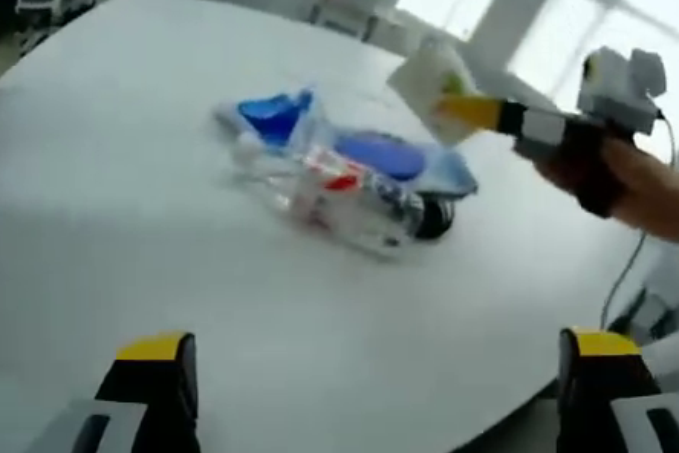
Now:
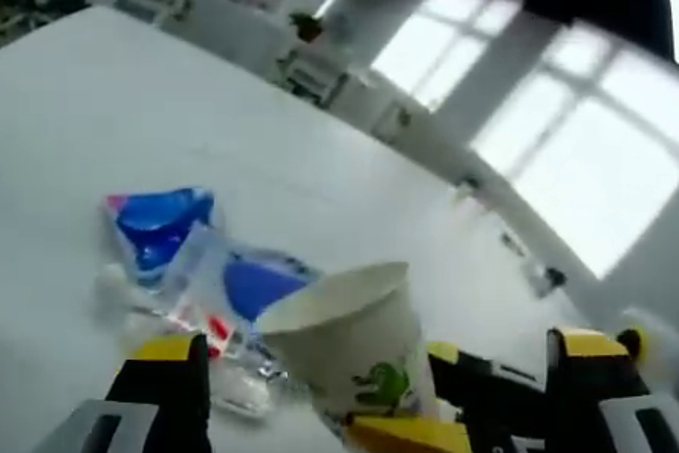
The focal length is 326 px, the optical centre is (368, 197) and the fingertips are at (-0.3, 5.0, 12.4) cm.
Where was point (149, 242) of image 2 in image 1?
[264, 129]
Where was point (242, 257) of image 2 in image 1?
[345, 136]
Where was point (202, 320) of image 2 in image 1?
[338, 162]
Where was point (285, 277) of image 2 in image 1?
[387, 146]
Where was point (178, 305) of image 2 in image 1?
[311, 153]
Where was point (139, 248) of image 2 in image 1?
[260, 131]
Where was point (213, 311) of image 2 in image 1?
[343, 159]
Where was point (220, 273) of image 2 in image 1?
[332, 145]
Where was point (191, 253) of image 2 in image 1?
[304, 131]
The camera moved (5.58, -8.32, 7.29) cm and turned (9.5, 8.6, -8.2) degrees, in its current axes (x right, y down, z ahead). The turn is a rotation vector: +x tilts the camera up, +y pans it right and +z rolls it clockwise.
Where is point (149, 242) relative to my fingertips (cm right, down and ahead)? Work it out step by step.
In image 1: (264, 129)
Lens distortion: too large to triangulate
Estimated depth ≈ 26.2 cm
Right of the camera ≈ -21.4 cm
Down from the camera ≈ 4.4 cm
Offset = (right, down, depth) − fingertips = (-21.4, 4.4, 26.2) − (-0.3, 5.0, 12.4) = (-21.1, -0.6, 13.8) cm
Between the fingers? no
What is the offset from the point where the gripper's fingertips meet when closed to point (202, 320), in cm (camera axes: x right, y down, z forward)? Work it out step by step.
In image 1: (338, 162)
Lens distortion: too large to triangulate
Estimated depth ≈ 20.4 cm
Right of the camera ≈ -12.2 cm
Down from the camera ≈ 9.0 cm
Offset = (right, down, depth) − fingertips = (-12.2, 9.0, 20.4) − (-0.3, 5.0, 12.4) = (-11.9, 4.0, 8.0) cm
Between the fingers? no
